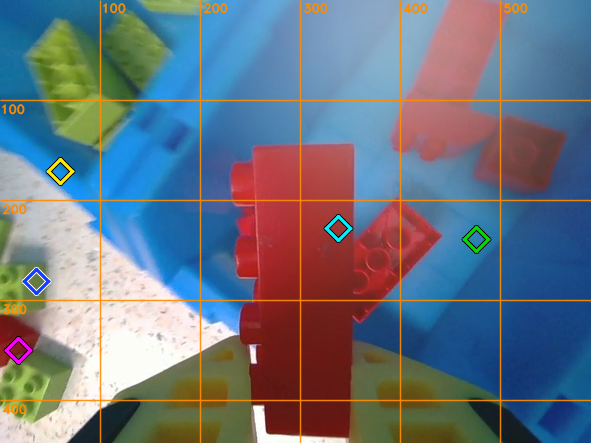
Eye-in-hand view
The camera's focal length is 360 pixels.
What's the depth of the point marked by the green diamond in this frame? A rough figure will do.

21 cm.

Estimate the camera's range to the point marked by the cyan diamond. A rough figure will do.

7 cm.

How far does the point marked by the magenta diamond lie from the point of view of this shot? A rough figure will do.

24 cm.

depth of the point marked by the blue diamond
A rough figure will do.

24 cm.

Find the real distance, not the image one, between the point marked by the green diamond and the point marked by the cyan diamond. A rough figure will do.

17 cm.

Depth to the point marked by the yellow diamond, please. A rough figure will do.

19 cm.

